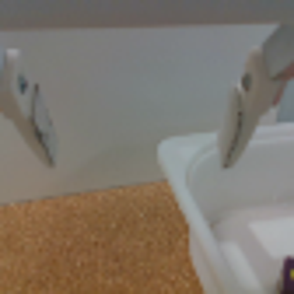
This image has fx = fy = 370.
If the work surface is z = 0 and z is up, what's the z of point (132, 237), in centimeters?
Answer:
Around 0.0cm.
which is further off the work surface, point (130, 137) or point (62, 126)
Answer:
Point (62, 126).
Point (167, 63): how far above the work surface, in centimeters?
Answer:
Around 14.9cm.
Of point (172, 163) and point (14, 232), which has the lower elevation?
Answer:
Point (14, 232).
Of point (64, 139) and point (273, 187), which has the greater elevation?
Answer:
Point (64, 139).
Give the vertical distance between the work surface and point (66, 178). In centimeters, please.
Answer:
Around 2.1cm.
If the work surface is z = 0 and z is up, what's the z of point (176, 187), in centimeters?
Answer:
Around 9.5cm.
